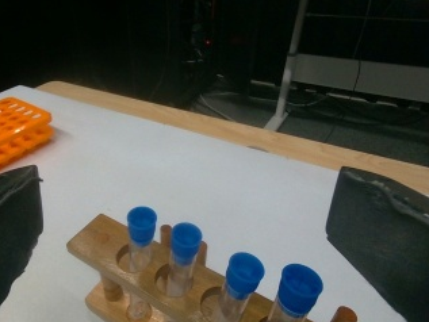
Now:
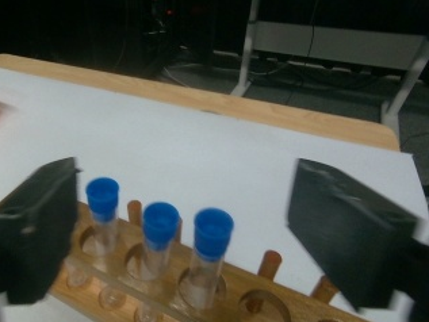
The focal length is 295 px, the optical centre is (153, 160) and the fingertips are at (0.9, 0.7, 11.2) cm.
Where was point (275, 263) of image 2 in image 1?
[350, 321]
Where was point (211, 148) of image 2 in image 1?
[261, 186]
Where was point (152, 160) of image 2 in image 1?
[197, 194]
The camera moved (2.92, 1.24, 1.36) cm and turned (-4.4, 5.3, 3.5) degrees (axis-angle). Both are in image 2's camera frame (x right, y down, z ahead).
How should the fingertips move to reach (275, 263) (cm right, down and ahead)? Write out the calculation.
Same point in image 1: (350, 321)
Lens distortion: small
With the camera's turn undone = (350, 321) rotated by (4.4, -5.3, -3.5) degrees = (315, 275)
Parallax in x = 315 - 275 = 40 px
Pixels from centre = 315 - 153 = 162 px
Depth = (focal length * move right - pixels from centre * move ahead) / parallax = (295 * 2.92 - 162 * 1.36) / 40 = (861.4 - 220.32) / 40 = 641.08 / 40 = 16.0 cm
Right of the camera = (x - centre x) * depth / focal length = (275 - 153) * 16.0 / 295 = 6.6 cm
Down from the camera = (y - centre y) * depth / focal length = (263 - 160) * 16.0 / 295 = 5.6 cm
From the fingertips = (right, down, depth) - fingertips = (6.6, 5.6, 16.0) - (0.9, 0.7, 11.2) = (5.7, 4.9, 4.8) cm
Would the fingertips close on that exact spot? no
